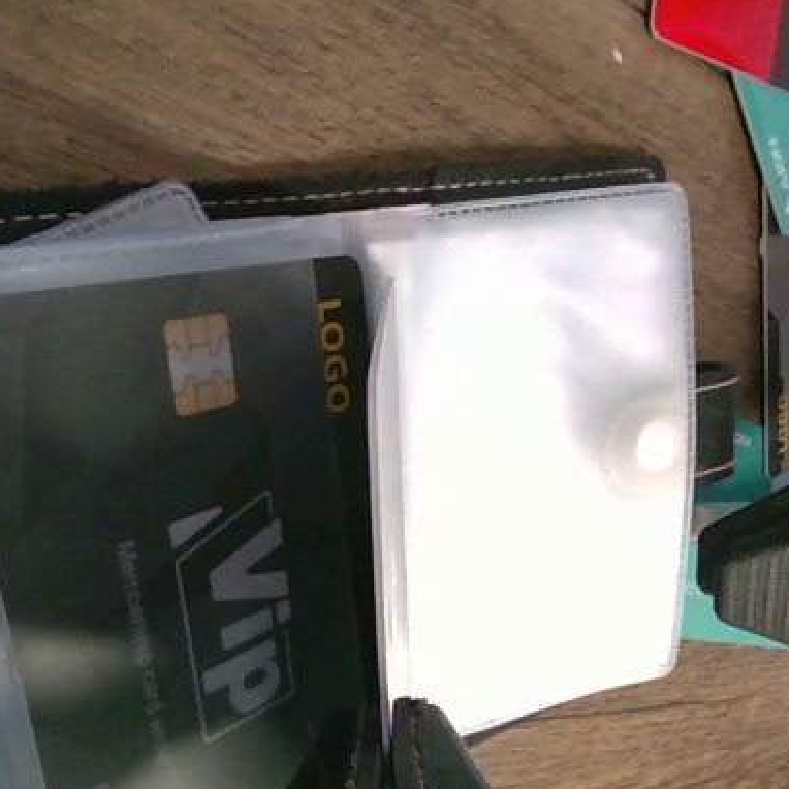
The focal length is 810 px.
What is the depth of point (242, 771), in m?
0.110
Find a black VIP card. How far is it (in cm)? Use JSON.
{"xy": [155, 422], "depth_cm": 9.3}
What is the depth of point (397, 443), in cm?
12.5
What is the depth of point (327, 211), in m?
0.119
